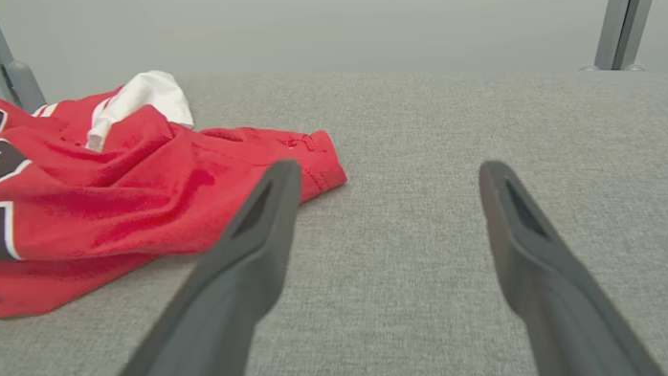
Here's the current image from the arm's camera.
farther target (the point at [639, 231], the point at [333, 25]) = The point at [333, 25]
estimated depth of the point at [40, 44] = 82.6 centimeters
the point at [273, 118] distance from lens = 36.6 centimeters
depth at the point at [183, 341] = 7.0 centimeters
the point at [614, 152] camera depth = 27.4 centimeters
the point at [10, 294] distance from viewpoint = 23.5 centimeters
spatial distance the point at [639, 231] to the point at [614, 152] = 7.3 centimeters
